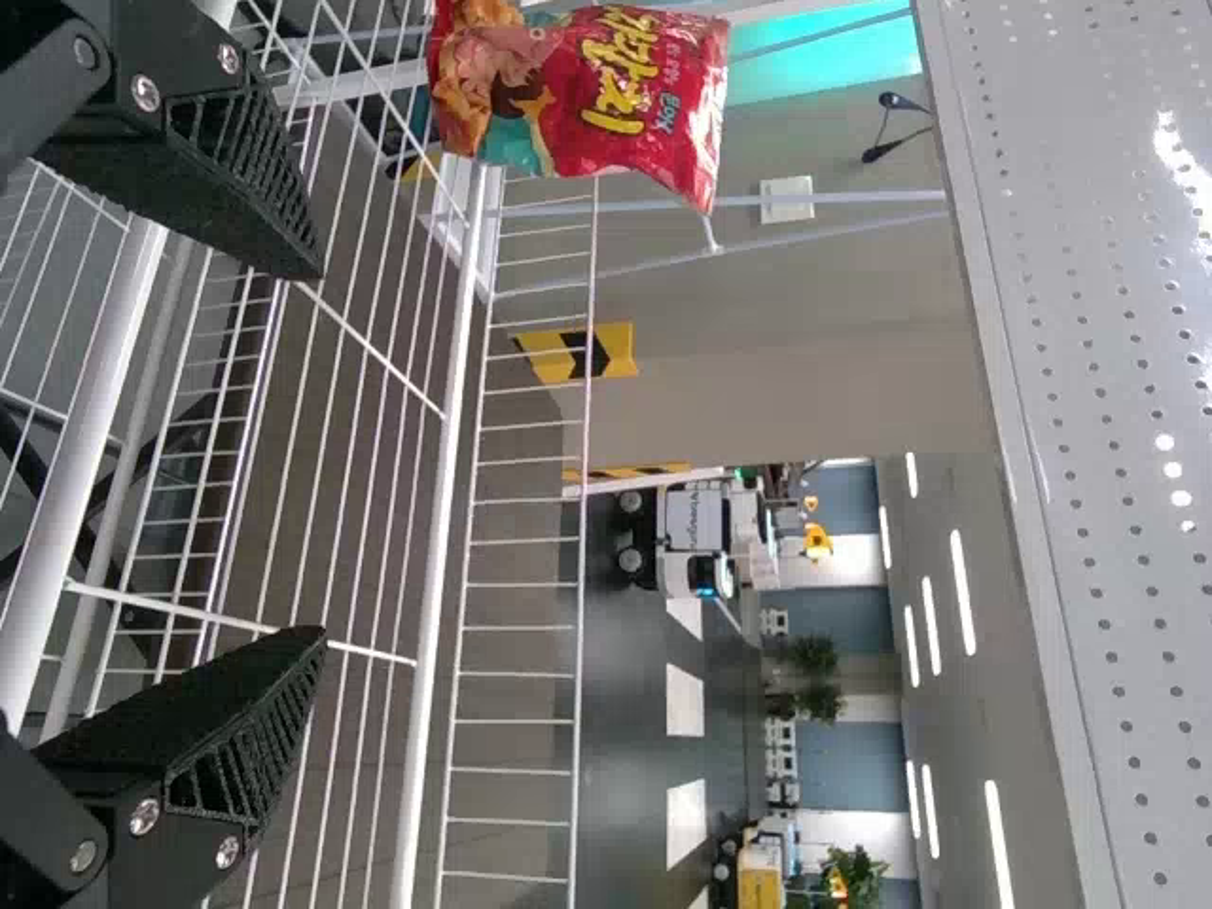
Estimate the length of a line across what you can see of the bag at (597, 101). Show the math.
Physical size ≈ 20.8 cm
Edges: (428, 80), (723, 117)
Size in pixels = √((723 - 428)² + (117 - 80)²) = 297 px
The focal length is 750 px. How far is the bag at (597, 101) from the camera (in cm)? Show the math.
Depth = focal length × physical size / size in pixels = 750 × 20.8 / 297 = 52.5 cm
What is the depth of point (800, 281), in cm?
163.1
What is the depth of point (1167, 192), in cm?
45.2
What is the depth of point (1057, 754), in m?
0.35
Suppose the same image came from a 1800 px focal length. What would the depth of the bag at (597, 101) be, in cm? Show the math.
Depth = focal length × physical size / size in pixels = 1800 × 20.8 / 297 = 126.1 cm
